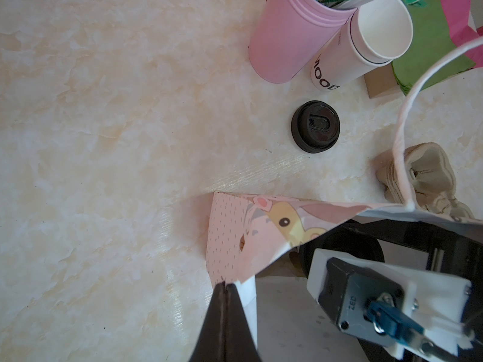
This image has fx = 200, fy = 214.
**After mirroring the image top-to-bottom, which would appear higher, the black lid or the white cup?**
the black lid

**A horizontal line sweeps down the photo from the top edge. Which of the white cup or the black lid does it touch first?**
the white cup

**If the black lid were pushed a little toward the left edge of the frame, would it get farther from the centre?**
no

